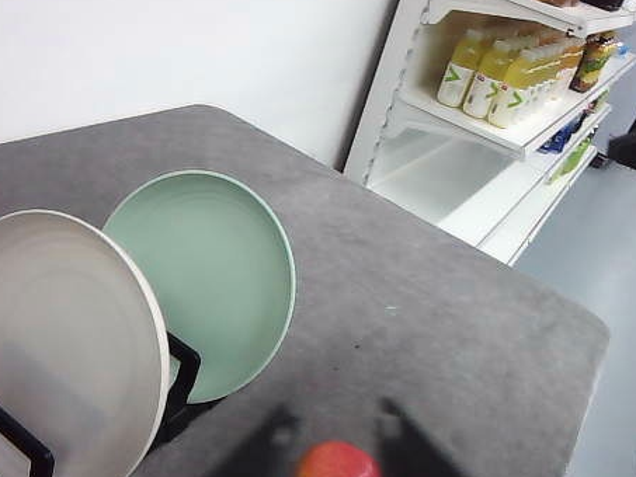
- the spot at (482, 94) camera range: 1.67 metres
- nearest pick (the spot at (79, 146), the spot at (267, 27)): the spot at (79, 146)
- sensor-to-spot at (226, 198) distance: 0.57 metres
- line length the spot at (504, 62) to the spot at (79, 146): 1.12 metres
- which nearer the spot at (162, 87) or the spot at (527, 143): the spot at (162, 87)
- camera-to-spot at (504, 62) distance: 1.63 metres
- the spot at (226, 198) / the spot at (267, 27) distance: 0.78 metres
